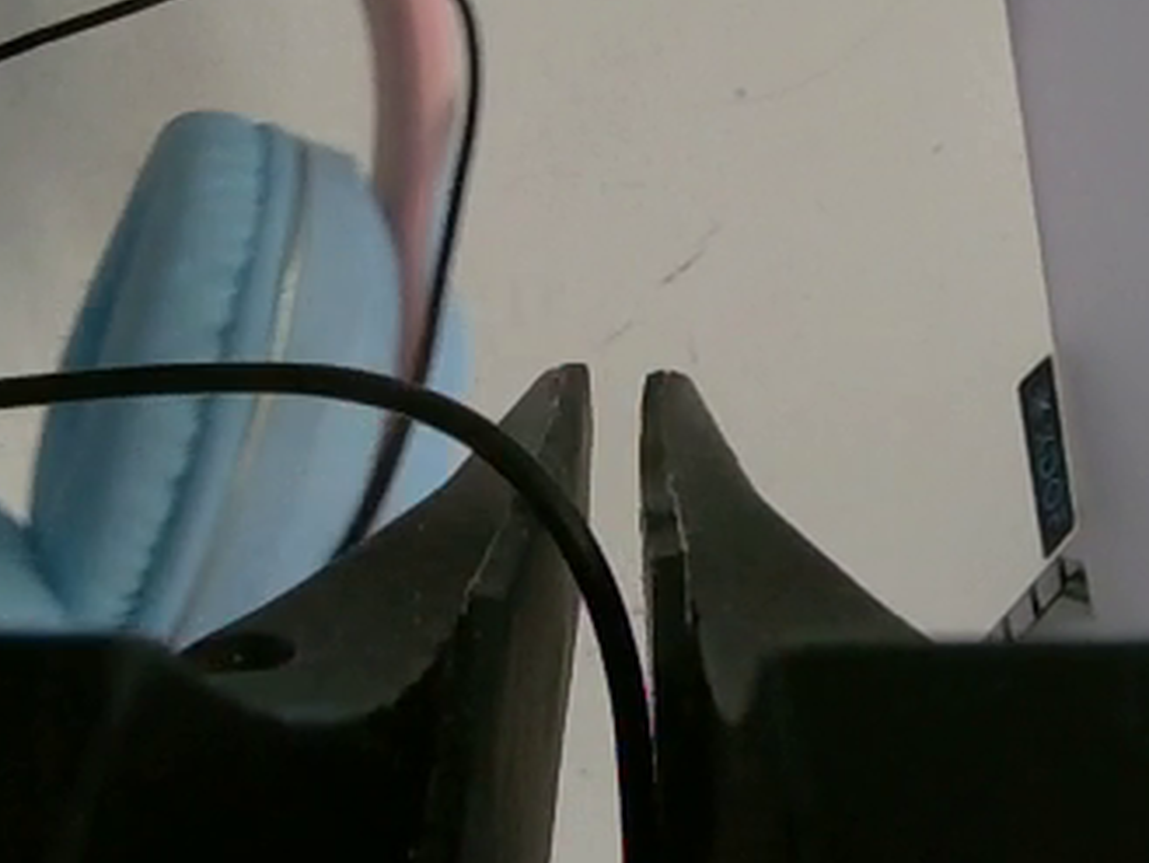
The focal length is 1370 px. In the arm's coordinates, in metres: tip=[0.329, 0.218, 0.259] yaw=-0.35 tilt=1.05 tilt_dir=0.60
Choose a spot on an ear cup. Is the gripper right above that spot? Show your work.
Ear cup: pixel (169, 274)
Where the gripper would land: (322, 331)
Offset right in the image ≈ -0.017 m
Offset up in the image ≈ 0.009 m
Image right, in the arm's axes = (cos(yaw), sin(yaw)) = (cos(-0.35), sin(-0.35)) = (0.939, -0.343)
Image up, in the arm's axes = (-sin(yaw), cos(yaw)) = (0.343, 0.939)
Move = offset right · image right + offset up · image up = -0.017 · (0.939, -0.343) + 0.009 · (0.343, 0.939) = (-0.013, 0.014) m
Goal = tip + move = (0.329, 0.218) + (-0.013, 0.014) = (0.316, 0.232) m
Length of the move = √((-0.013)² + 0.014²) = 0.019 m
Lined up (within 0.02 m)? 0.019 < 0.02, so yes
